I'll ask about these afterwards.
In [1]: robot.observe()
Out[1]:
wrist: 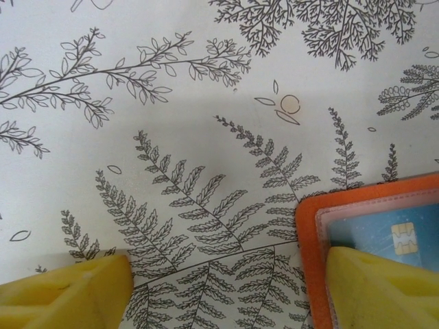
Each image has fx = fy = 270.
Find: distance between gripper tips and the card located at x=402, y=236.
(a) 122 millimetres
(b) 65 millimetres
b
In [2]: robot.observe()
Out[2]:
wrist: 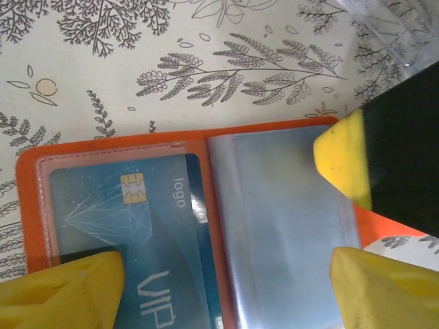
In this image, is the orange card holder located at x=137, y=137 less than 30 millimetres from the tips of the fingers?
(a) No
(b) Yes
a
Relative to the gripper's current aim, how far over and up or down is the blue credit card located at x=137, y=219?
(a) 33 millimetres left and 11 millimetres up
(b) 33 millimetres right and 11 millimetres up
a
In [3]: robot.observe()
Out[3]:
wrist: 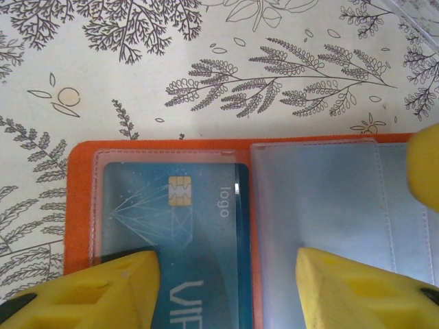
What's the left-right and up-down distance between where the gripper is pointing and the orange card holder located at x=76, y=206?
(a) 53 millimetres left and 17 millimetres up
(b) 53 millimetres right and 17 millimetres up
a
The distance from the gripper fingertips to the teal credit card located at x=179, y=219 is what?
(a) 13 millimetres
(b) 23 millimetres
b
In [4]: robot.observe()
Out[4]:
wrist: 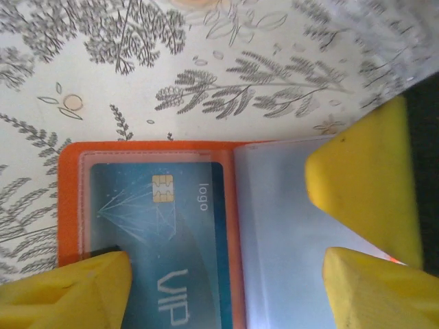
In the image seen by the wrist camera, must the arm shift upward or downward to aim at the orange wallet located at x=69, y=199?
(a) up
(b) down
a
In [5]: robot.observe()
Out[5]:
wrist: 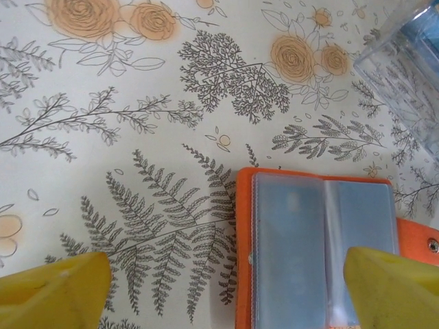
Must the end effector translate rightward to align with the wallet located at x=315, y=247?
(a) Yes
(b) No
a
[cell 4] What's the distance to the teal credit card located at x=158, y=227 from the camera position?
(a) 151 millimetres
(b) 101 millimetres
b
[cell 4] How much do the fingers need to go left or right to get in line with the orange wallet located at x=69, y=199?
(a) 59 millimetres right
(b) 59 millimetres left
b
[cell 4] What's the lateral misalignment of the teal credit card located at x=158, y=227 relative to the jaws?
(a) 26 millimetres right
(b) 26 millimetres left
b
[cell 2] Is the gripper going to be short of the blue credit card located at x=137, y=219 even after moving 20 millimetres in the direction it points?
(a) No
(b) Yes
a
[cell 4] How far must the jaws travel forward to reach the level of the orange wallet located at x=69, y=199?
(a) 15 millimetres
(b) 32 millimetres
a
